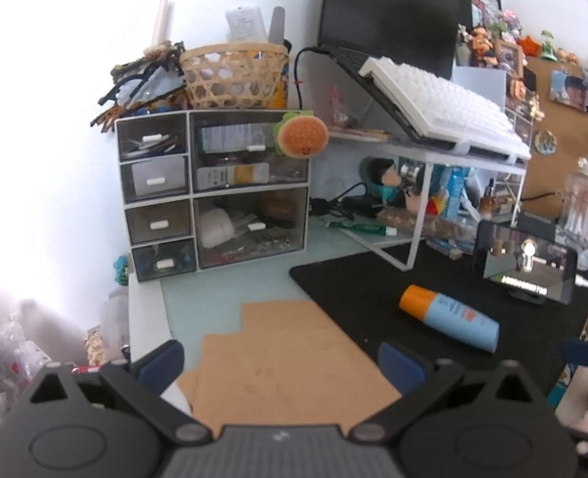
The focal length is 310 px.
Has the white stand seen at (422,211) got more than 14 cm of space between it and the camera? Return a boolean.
true
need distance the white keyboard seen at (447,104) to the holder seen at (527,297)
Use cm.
roughly 26.8 cm
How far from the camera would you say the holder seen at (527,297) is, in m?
Close to 0.305 m.
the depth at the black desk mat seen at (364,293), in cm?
Around 32.0 cm.
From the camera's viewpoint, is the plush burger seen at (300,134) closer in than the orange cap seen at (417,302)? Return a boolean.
false
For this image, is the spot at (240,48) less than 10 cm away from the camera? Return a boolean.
false
